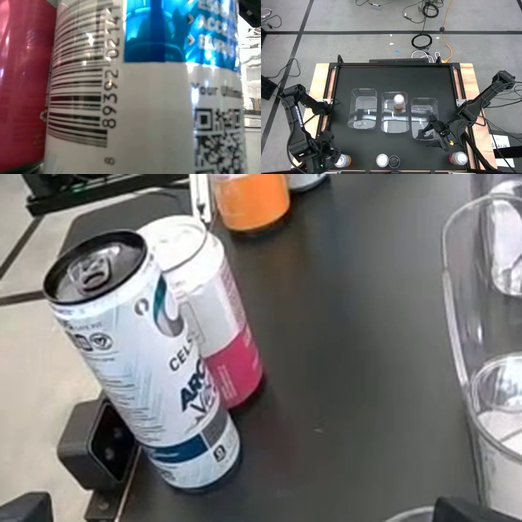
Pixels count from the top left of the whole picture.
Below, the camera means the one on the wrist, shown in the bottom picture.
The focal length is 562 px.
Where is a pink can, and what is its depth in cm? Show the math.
Position in the image: (224, 326)
Edge pixels: (168, 217), (257, 388)
Size in the image = √((257 - 168)² + (388 - 217)²) = 193 px
Actual size ≈ 12.6 cm
Distance from the camera = focal length · actual size / size in the image = 562 · 12.6 / 193 = 36.7 cm
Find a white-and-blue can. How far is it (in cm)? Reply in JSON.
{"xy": [147, 361], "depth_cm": 27.6}
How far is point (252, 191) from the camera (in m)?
0.494
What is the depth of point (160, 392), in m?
0.291
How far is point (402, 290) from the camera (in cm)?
40.9
